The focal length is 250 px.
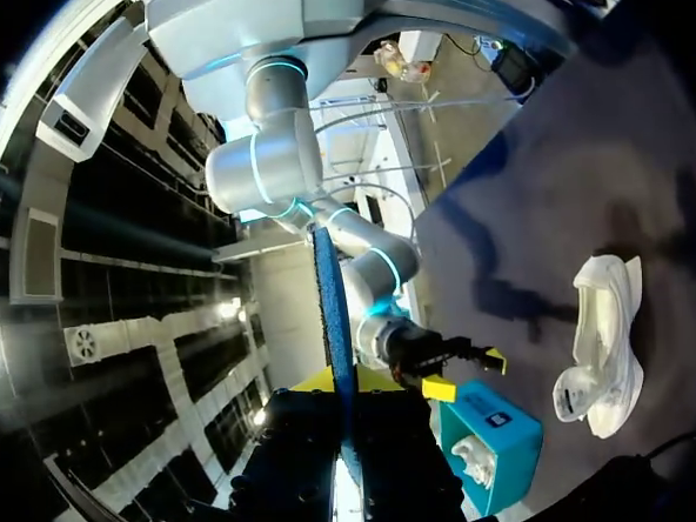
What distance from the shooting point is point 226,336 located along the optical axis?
19.982 ft

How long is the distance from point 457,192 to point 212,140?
26.428 feet

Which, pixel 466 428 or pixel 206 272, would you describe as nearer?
pixel 466 428

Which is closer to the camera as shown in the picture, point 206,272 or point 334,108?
point 334,108

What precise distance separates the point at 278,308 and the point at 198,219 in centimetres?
340.4

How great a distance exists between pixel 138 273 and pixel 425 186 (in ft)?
16.054

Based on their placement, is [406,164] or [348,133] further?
[348,133]

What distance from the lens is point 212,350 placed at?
539.2cm

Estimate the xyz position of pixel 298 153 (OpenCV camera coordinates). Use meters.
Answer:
(-0.071, -0.154, 0.327)

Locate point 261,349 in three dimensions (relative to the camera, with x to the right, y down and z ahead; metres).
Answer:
(-2.692, 2.739, 7.060)

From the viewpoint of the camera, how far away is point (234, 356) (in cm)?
627.4

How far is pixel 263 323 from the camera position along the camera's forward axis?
697.8 cm

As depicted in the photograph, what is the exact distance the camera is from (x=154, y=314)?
3.667 meters

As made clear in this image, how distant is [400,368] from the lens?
0.987 ft

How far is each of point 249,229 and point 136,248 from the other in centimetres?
390.4

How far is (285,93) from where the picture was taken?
13.93 inches

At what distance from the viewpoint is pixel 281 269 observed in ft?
22.885
